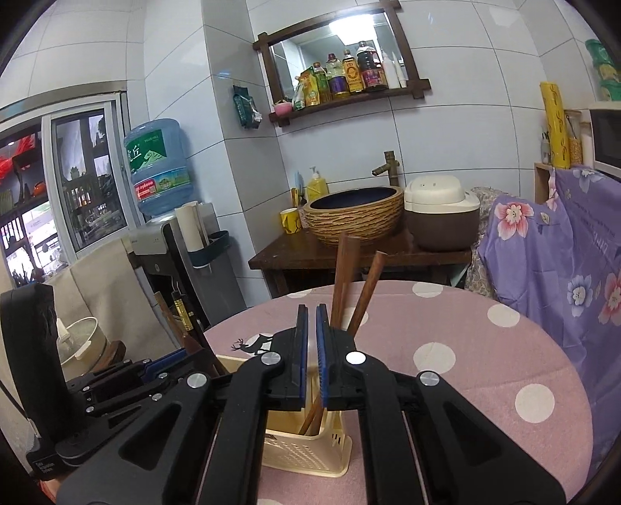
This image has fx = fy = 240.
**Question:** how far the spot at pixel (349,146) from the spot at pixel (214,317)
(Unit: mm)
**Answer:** 982 mm

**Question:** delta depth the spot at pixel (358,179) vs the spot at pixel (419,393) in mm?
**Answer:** 1021 mm

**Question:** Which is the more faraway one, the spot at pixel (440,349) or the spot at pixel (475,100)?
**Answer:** The spot at pixel (475,100)

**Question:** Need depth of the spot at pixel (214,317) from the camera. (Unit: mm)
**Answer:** 940 mm

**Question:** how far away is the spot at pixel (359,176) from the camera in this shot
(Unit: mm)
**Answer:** 1076 mm

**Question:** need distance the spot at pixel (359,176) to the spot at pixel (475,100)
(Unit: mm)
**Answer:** 692 mm

